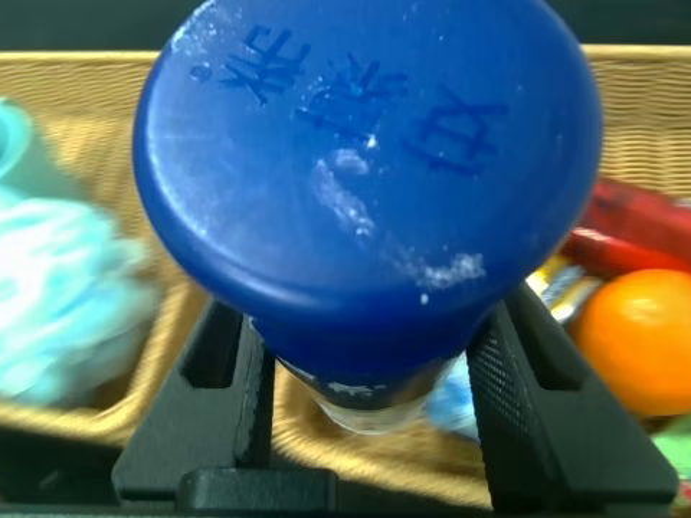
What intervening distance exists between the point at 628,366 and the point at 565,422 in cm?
18.7

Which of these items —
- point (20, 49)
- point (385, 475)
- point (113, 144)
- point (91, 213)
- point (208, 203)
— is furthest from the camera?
point (20, 49)

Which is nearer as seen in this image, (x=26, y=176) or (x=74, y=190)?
(x=26, y=176)

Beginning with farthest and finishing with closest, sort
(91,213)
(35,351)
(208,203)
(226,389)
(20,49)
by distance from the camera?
(20,49) → (91,213) → (35,351) → (226,389) → (208,203)

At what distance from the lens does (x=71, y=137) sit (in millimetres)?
444

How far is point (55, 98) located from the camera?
44.8 centimetres

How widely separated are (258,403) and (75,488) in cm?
29.7

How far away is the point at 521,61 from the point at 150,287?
28.0 centimetres

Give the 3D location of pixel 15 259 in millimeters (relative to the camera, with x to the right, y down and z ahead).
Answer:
(-184, 0, 252)

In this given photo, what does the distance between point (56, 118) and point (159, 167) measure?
1.648 feet

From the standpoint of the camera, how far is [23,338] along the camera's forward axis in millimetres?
244

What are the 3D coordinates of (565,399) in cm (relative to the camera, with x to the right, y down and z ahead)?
(3.5, 2.3, 7.6)

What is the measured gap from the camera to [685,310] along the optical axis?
226mm

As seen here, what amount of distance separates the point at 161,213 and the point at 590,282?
0.803 ft

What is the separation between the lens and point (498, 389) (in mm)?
86

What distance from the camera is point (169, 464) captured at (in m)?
0.07

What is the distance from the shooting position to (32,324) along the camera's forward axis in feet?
0.80

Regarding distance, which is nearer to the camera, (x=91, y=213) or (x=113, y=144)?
(x=91, y=213)

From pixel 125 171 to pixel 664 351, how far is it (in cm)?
41.5

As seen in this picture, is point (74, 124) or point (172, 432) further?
point (74, 124)

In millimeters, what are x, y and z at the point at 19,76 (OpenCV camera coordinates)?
(-309, -173, 431)

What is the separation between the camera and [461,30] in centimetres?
5.9

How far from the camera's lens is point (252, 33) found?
0.198ft
